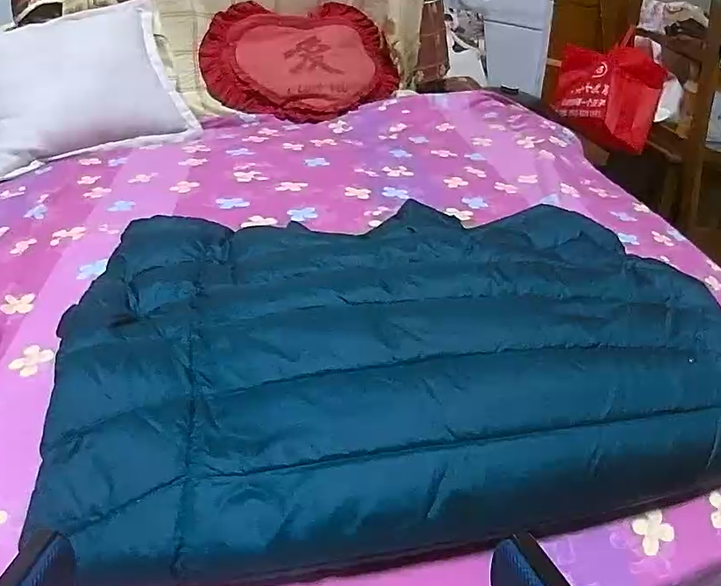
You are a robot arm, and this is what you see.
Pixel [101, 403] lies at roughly 0.272m from the camera.
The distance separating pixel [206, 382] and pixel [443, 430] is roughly 0.137m.
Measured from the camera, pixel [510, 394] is 0.297m away.
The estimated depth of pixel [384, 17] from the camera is 1.226m.
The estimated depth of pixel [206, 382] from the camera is 0.300m.
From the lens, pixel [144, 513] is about 0.236m away.
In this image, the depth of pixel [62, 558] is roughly 0.088m.
